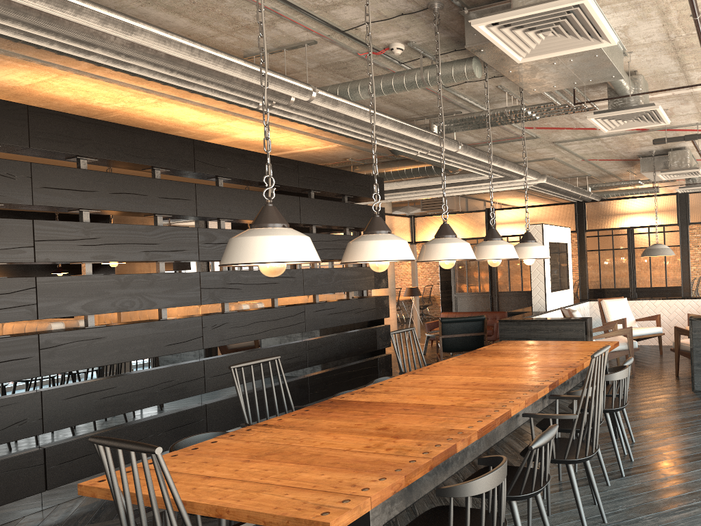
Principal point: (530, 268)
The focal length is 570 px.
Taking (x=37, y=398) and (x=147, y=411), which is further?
(x=147, y=411)

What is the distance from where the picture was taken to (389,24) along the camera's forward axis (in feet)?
12.0

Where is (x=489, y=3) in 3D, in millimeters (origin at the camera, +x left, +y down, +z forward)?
(259, -1604, 3441)

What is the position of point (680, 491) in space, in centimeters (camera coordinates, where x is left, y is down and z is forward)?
(-97, 144, 368)

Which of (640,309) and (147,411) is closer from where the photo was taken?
(147,411)

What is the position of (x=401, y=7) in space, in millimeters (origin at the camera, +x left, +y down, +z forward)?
(790, -1579, 3449)

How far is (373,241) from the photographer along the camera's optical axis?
267cm

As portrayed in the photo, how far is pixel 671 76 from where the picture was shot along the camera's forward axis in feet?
16.3

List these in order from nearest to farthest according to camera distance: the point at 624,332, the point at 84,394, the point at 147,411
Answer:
the point at 84,394 → the point at 147,411 → the point at 624,332

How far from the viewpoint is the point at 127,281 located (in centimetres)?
440

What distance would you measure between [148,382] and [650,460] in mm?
3978

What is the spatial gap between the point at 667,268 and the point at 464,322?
4.96 meters

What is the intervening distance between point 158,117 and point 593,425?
516cm

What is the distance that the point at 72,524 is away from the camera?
11.8 feet

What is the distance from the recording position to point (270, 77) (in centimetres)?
353

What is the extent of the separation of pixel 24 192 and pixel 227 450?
283cm

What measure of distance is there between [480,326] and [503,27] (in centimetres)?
615

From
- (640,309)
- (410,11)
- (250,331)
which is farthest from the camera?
(640,309)

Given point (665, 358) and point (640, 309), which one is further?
point (640, 309)

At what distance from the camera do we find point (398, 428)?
8.54ft

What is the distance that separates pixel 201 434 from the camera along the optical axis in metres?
2.87

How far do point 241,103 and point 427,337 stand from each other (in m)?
6.72

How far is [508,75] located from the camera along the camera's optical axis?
4051 mm
